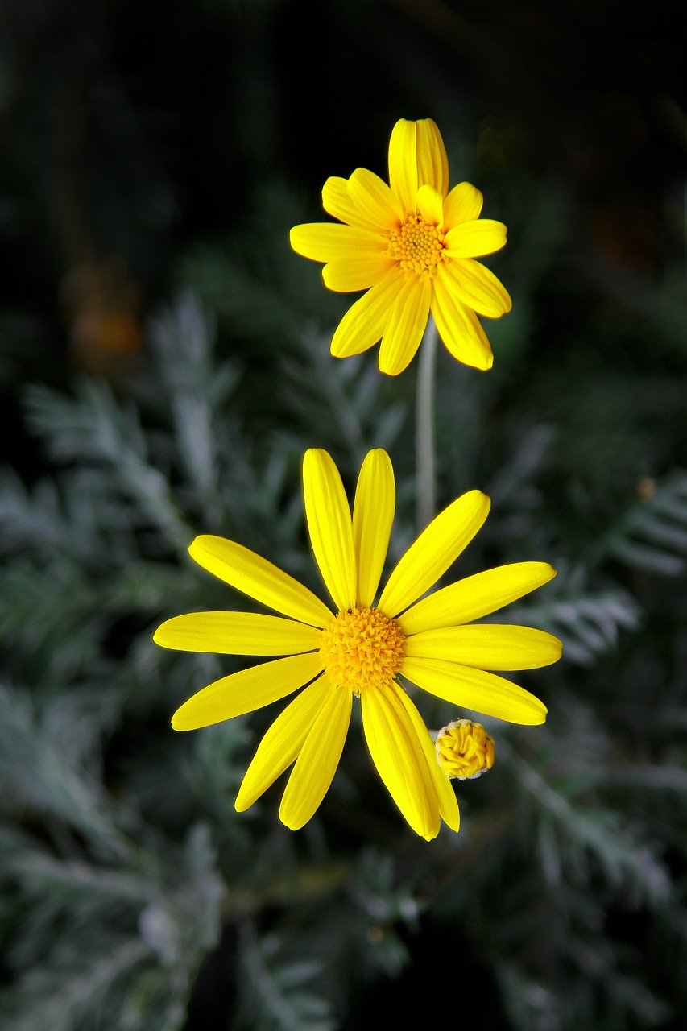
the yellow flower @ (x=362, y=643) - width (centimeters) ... 6
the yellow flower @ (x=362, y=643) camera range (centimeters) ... 18
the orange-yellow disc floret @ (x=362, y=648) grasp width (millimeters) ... 14
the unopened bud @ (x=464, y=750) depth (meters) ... 0.17
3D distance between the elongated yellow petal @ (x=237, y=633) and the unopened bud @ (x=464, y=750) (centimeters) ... 4
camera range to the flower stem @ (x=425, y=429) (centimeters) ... 20
